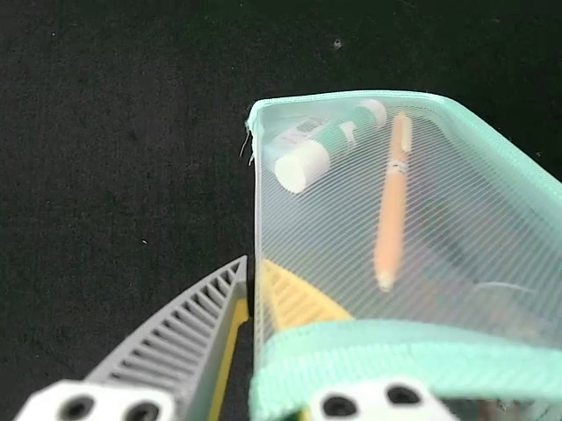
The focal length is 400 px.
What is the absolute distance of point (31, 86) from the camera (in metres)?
0.258

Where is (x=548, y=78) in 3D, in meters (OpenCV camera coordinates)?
(0.162, -0.075, 0.233)

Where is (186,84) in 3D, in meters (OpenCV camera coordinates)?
(-0.053, -0.076, 0.250)

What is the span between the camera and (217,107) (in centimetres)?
24.7

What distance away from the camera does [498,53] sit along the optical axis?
236mm

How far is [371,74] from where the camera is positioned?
241mm

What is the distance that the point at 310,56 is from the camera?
9.66 inches

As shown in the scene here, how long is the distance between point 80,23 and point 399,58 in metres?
0.204

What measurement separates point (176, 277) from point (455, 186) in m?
0.159

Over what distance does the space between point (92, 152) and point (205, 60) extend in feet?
0.298

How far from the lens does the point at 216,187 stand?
0.242 meters

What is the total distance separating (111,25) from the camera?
0.257 m

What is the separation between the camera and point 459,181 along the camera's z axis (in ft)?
0.602

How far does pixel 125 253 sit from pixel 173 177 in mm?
54

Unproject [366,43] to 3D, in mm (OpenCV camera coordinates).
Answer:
(58, -99, 243)

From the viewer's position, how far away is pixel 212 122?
0.808 feet

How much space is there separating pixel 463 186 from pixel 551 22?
14.0 cm

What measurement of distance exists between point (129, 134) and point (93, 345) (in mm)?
129
